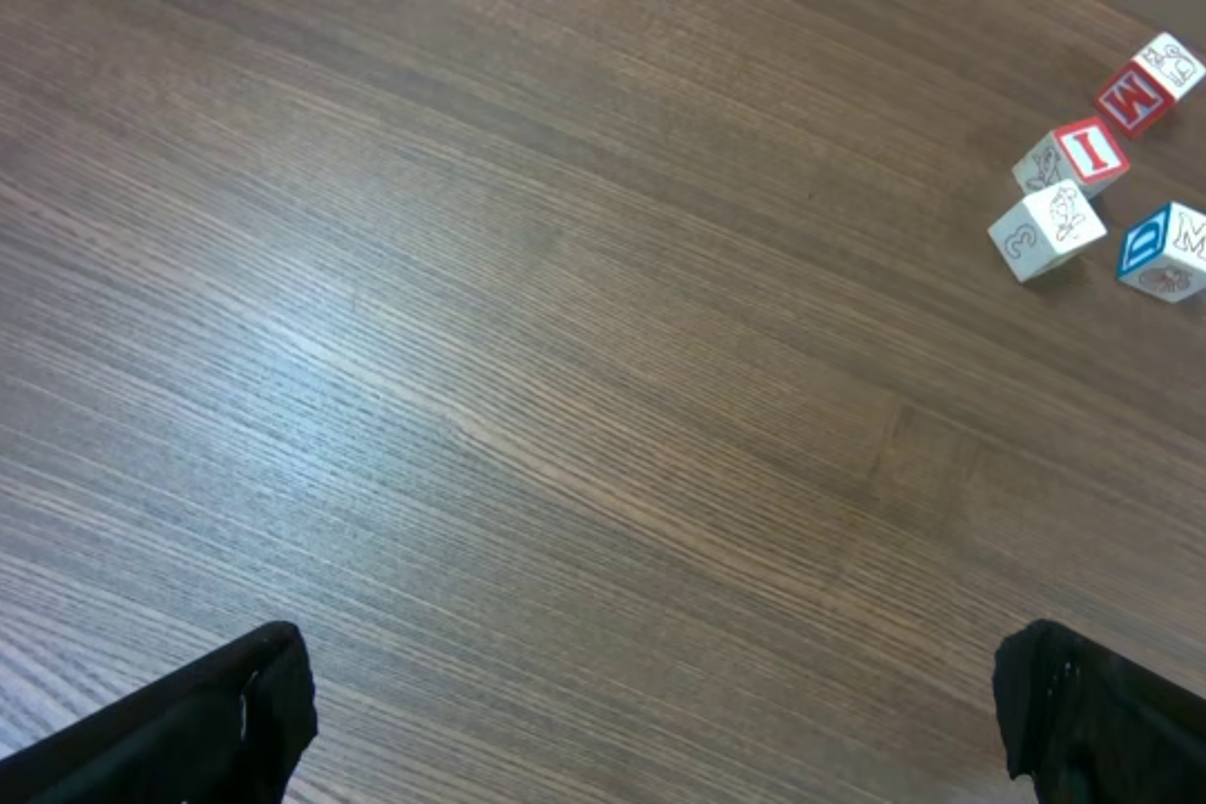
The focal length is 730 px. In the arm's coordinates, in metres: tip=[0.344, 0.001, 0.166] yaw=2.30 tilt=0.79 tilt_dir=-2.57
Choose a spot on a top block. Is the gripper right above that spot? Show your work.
Top block: pixel (1164, 70)
Where the gripper would land: (588, 649)
Offset right in the image ≈ 0.267 m
Offset up in the image ≈ 0.269 m
Image right, in the arm's axes = (cos(yaw), sin(yaw)) = (cos(2.30), sin(2.30)) = (-0.666, 0.746)
Image up, in the arm's axes = (-sin(yaw), cos(yaw)) = (-0.746, -0.666)
Move = offset right · image right + offset up · image up = 0.267 · (-0.666, 0.746) + 0.269 · (-0.746, -0.666) = (-0.378, 0.020) m
Goal = tip + move = (0.344, 0.001) + (-0.378, 0.020) = (-0.034, 0.021) m
Distance to move = √((-0.378)² + 0.020²) = 0.379 m
Lined up (within 0.02 m)? 0.379 ≥ 0.02, so no
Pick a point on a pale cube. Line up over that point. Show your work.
Pale cube: pixel (1050, 226)
Where the gripper would land: (588, 649)
Offset right in the image ≈ 0.191 m
Offset up in the image ≈ 0.175 m
Image right, in the arm's axes = (cos(yaw), sin(yaw)) = (cos(2.30), sin(2.30)) = (-0.666, 0.746)
Image up, in the arm's axes = (-sin(yaw), cos(yaw)) = (-0.746, -0.666)
Move = offset right · image right + offset up · image up = 0.191 · (-0.666, 0.746) + 0.175 · (-0.746, -0.666) = (-0.258, 0.026) m
Goal = tip + move = (0.344, 0.001) + (-0.258, 0.026) = (0.086, 0.027) m
Distance to move = √((-0.258)² + 0.026²) = 0.259 m
Lined up before the move (within 0.02 m)? 0.259 ≥ 0.02, so no
